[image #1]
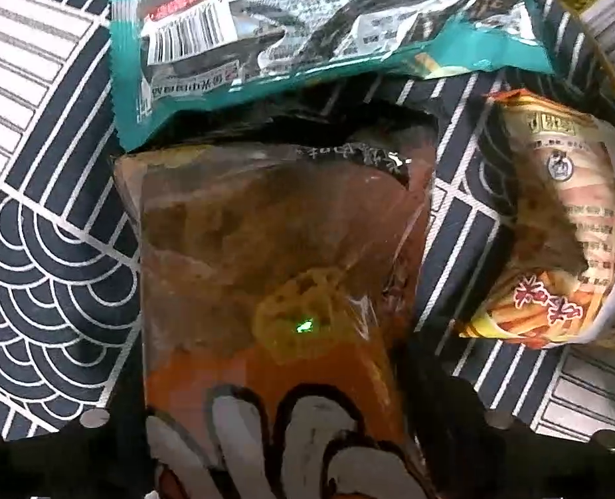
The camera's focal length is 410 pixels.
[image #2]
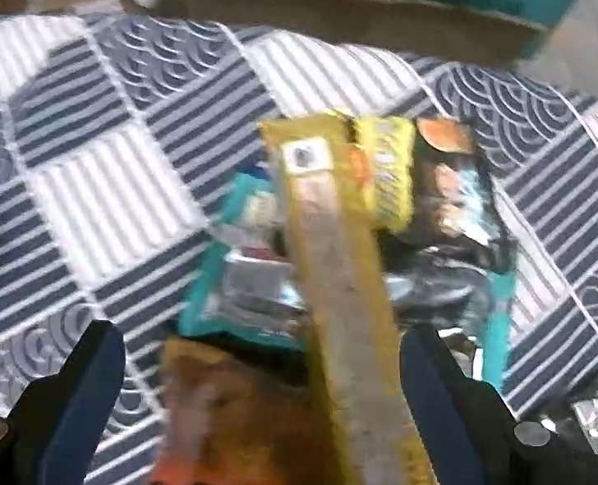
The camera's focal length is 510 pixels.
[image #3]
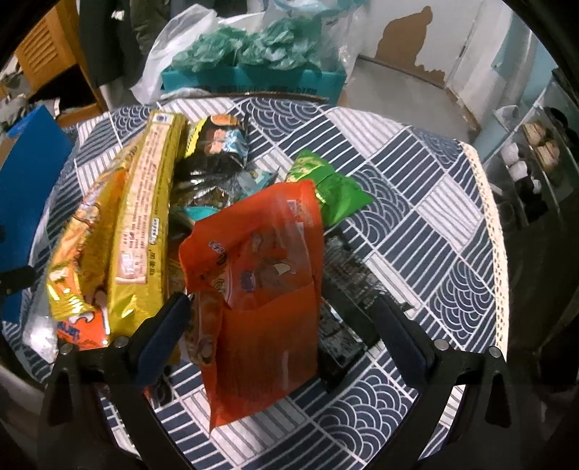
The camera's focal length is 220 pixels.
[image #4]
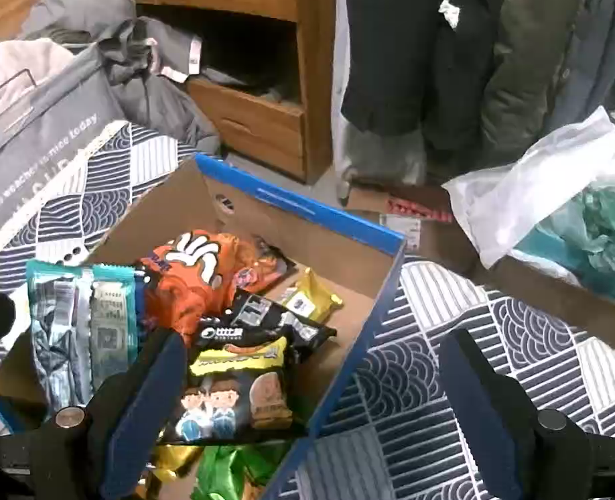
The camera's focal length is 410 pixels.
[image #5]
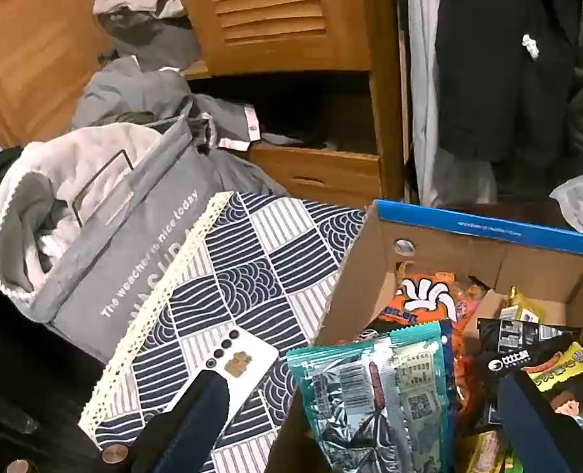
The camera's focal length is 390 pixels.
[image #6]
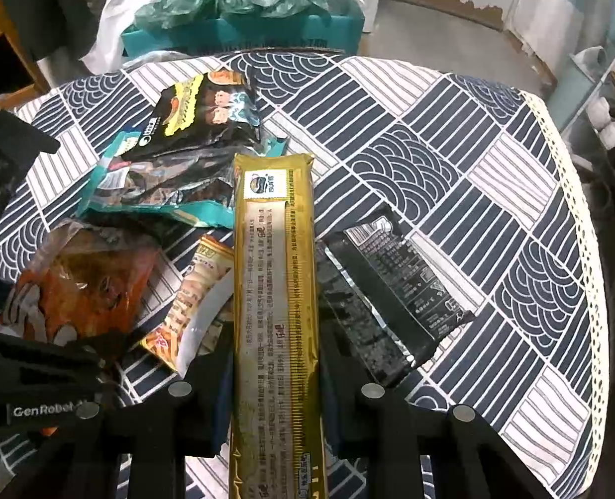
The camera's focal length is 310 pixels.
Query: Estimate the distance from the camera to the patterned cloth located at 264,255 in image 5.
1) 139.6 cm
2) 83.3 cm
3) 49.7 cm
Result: 3
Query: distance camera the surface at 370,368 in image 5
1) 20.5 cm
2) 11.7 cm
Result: 1
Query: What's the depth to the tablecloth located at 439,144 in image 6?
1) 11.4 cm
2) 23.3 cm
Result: 2
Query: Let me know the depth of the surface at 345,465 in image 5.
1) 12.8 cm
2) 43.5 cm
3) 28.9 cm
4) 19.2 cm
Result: 4
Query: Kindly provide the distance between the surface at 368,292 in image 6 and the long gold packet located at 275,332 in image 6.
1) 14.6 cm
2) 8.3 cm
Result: 2
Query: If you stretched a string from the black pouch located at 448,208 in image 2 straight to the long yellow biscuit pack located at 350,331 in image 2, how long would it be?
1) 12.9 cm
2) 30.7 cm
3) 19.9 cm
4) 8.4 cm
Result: 4
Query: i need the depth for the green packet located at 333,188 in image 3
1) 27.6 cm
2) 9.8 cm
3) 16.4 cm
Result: 3
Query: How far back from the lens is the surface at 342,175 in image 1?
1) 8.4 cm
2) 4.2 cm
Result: 1
